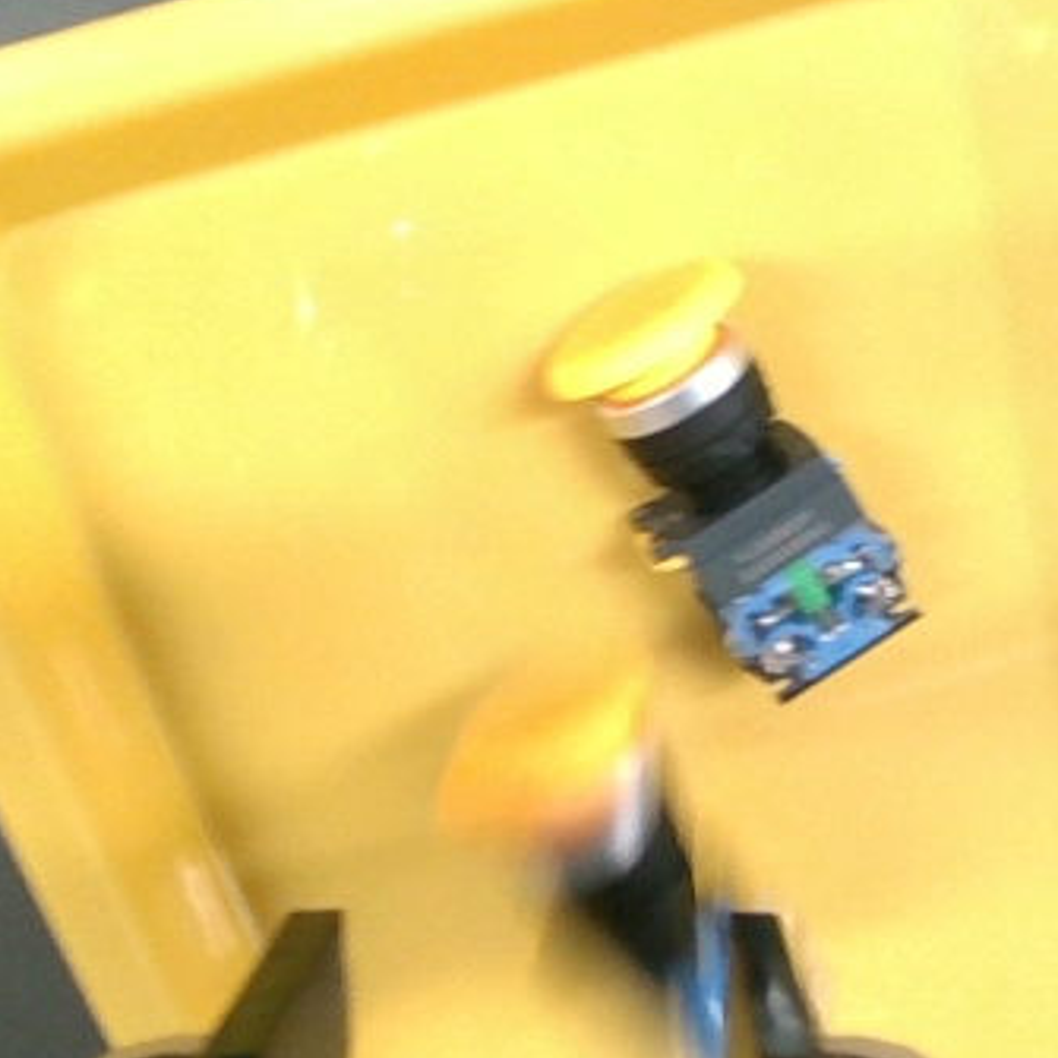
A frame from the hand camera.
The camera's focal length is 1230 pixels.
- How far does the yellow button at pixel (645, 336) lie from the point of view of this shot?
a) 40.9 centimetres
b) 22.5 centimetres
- b
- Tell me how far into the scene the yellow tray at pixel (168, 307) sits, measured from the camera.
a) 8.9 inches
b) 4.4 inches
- a
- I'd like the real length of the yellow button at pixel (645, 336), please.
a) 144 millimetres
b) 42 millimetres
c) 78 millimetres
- b
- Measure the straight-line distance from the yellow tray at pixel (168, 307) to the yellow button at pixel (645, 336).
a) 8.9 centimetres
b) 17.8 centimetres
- a
